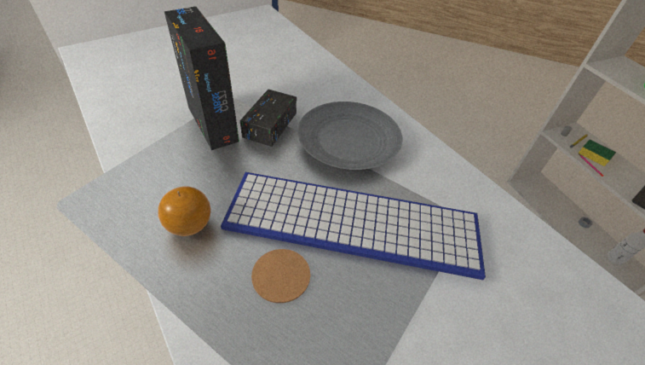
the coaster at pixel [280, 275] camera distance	22.3 inches
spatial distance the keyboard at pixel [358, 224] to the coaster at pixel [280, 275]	6.2 inches
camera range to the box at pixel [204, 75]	24.9 inches
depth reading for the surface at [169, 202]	22.1 inches
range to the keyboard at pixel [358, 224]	24.6 inches
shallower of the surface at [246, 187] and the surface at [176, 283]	the surface at [176, 283]
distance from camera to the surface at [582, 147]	58.5 inches
